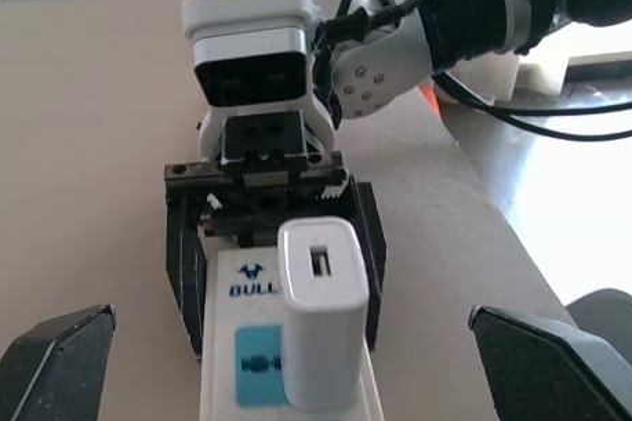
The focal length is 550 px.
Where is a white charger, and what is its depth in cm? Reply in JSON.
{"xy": [322, 311], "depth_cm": 13.3}
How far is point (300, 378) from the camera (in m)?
0.147
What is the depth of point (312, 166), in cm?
24.7
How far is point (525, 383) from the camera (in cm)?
8.6
